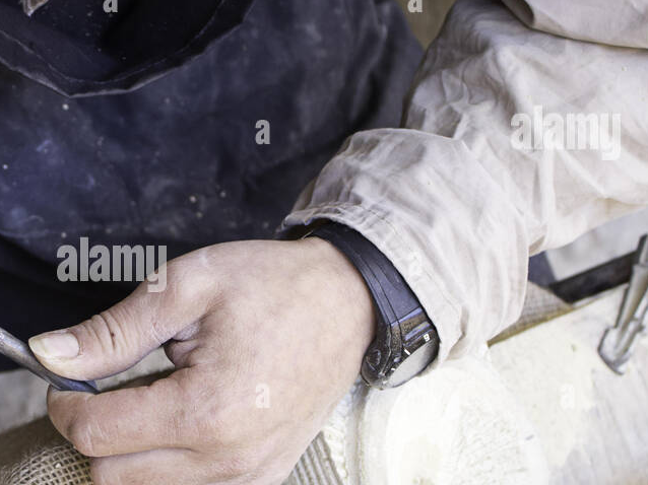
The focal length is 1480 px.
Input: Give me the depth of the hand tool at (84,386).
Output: 0.681 m
